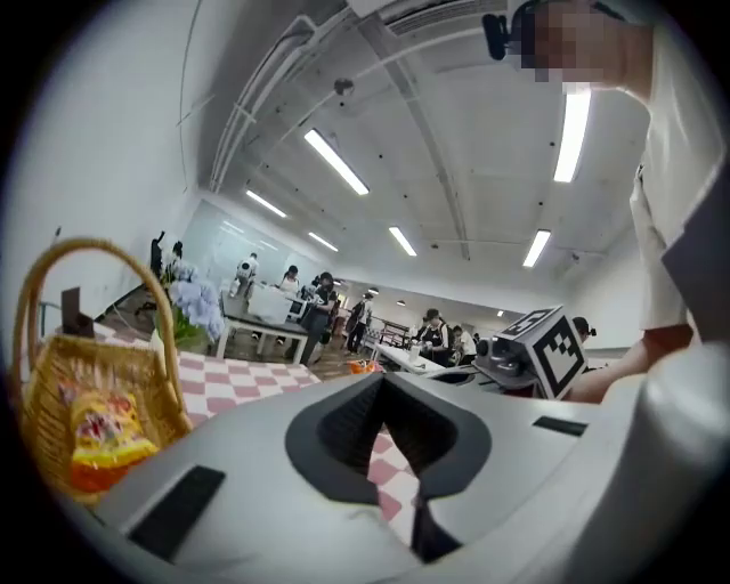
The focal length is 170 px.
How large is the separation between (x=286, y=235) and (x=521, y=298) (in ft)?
21.977

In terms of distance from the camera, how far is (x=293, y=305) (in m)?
2.035

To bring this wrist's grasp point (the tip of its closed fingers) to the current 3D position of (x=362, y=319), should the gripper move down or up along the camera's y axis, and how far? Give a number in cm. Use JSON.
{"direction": "down", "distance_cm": 69.8}

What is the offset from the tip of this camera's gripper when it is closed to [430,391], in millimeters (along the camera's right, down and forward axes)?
(19, -2, -34)

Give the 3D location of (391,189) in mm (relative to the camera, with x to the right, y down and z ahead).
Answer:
(302, -1958, 3177)

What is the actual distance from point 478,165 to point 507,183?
505mm

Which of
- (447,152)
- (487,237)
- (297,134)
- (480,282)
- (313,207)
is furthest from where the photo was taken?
(313,207)

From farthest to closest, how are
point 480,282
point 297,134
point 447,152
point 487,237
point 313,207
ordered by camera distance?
point 313,207, point 480,282, point 487,237, point 297,134, point 447,152

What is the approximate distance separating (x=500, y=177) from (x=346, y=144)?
2441 millimetres

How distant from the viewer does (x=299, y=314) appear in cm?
208.8

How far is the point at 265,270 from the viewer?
4531 millimetres

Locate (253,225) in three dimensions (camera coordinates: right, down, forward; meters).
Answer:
(-3.454, -1.764, 4.112)

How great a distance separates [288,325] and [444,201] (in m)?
3.241

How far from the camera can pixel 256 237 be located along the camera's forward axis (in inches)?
166.17

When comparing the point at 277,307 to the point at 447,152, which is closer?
the point at 277,307

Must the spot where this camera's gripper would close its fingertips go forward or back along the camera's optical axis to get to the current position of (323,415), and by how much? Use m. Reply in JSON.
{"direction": "back", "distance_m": 0.052}

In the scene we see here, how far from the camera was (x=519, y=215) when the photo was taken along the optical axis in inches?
92.41

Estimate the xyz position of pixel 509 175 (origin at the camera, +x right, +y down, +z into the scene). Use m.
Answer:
(1.826, -1.557, 1.776)

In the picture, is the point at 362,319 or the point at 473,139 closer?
the point at 473,139

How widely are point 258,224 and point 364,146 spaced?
3.717 m

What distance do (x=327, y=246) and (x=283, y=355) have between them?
14.101ft

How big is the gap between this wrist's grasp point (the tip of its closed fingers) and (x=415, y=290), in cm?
482.5

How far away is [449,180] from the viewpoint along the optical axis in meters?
2.197

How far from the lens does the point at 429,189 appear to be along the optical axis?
2814 millimetres

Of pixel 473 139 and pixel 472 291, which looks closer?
pixel 473 139

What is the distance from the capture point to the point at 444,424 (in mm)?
56

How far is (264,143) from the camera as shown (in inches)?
100.85
